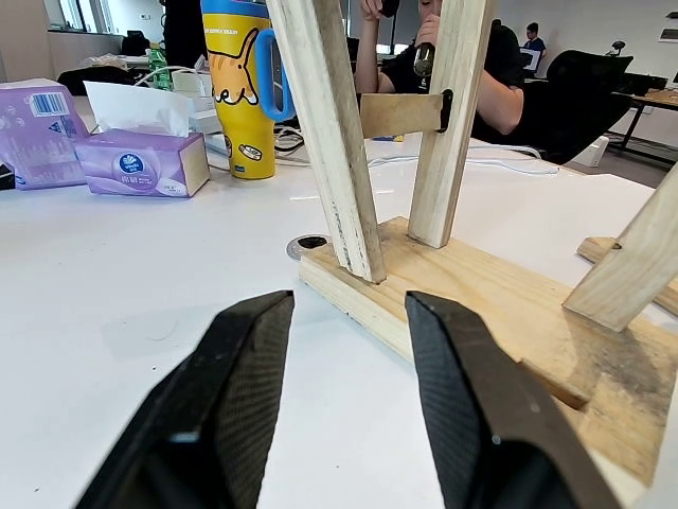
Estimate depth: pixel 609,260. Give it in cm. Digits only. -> 19.3
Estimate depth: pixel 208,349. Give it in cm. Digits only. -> 6.4
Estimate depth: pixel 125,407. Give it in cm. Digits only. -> 17.0
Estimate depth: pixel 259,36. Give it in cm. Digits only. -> 39.3
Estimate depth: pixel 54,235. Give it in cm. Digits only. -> 31.4
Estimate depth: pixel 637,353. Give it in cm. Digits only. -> 19.2
